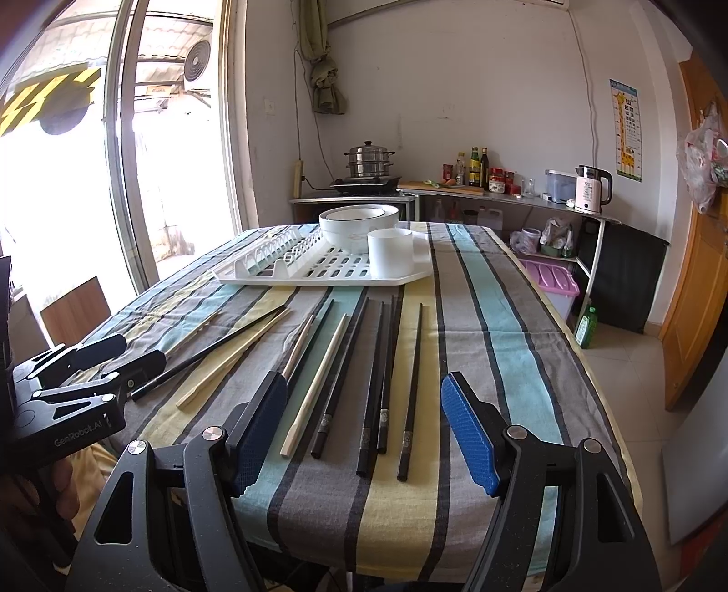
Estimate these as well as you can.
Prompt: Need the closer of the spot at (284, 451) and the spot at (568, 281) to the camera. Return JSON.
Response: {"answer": "spot at (284, 451)"}

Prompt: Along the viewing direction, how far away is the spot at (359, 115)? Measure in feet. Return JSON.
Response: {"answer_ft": 5.2}

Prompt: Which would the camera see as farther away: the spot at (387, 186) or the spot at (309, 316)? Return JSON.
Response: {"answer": "spot at (387, 186)"}

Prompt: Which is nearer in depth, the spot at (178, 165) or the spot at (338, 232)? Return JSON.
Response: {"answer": "spot at (338, 232)"}

